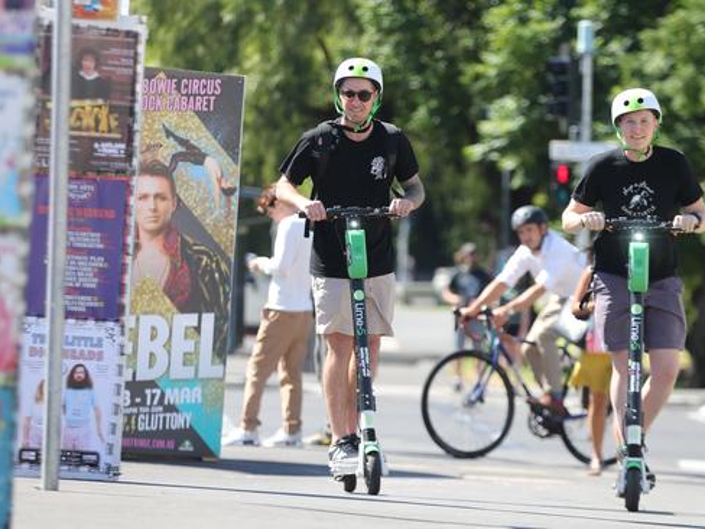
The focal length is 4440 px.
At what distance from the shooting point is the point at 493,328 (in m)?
28.5

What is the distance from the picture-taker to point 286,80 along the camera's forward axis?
237 ft

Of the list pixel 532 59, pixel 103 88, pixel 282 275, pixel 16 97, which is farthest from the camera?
pixel 532 59

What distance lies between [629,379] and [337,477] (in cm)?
135

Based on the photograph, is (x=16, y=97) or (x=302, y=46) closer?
(x=16, y=97)

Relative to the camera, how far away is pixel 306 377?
52.7m

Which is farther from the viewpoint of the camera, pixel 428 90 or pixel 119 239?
pixel 428 90

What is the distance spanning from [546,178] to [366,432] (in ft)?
164

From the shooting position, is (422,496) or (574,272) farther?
(574,272)

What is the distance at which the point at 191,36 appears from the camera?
234ft

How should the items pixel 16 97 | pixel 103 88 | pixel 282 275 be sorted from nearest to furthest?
1. pixel 16 97
2. pixel 103 88
3. pixel 282 275

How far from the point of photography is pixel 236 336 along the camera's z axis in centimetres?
6244

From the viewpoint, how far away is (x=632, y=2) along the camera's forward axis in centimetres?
6780

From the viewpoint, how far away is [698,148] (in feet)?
209

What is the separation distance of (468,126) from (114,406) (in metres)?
55.3

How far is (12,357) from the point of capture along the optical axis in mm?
11191

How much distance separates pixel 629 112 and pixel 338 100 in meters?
1.46

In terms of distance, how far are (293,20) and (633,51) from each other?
7477 millimetres

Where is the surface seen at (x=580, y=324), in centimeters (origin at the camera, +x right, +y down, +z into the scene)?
(143, 38, 2779)

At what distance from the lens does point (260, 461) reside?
79.4 feet

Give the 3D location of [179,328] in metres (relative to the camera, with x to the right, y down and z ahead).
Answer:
(-0.90, 0.34, 23.22)

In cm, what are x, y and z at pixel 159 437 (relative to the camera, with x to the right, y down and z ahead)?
(-101, 90, 2322)

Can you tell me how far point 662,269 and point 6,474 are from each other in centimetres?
890
